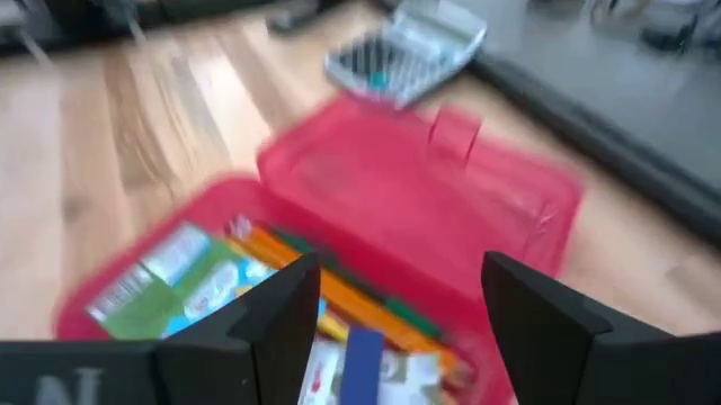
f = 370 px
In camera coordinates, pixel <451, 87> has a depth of 39.9 cm.
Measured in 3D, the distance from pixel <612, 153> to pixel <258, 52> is 39.5 cm.
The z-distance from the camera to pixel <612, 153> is 30.6 cm.
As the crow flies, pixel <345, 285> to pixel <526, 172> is 17.2 cm.
